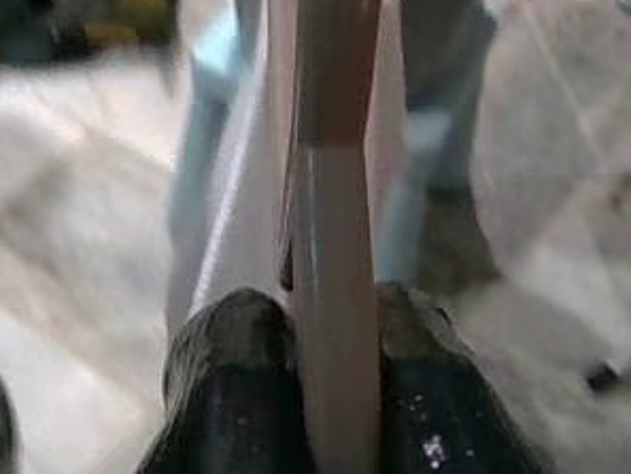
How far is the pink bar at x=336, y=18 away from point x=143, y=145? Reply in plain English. Approximately 114.7 cm.
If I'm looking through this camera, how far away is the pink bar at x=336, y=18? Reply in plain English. Depth: 7.3 cm.
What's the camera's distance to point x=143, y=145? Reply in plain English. It's roughly 118.9 cm from the lens.
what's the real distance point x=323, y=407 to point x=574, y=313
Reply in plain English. Close to 105.3 cm.
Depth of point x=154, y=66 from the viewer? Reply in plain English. Point x=154, y=66 sits about 129.2 cm away.
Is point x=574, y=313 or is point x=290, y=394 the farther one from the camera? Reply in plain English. Looks like point x=574, y=313.
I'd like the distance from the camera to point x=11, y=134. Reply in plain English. 117.3 cm or so.
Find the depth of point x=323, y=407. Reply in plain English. Close to 6.6 cm.
